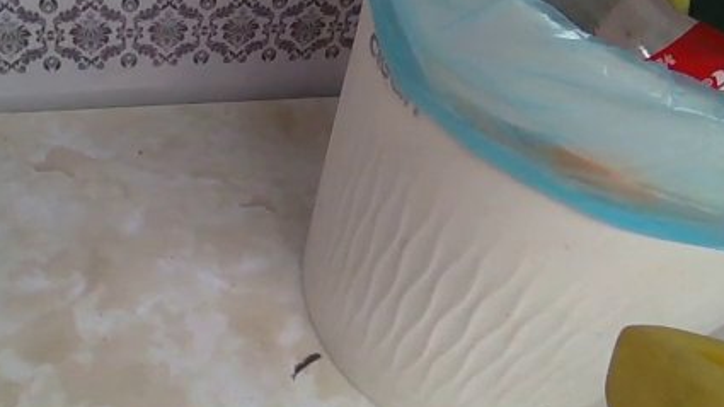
**Question:** The red label: left or right of the hand? Answer in a sentence.
**Answer:** To reach the red label, the hand has to go right.

**Question:** how far in front of the tool tip is the red label, along the approach
Report lengths in cm. Answer in a sentence.
**Answer:** The gripper's remaining advance to be level with the red label is 15.0cm.

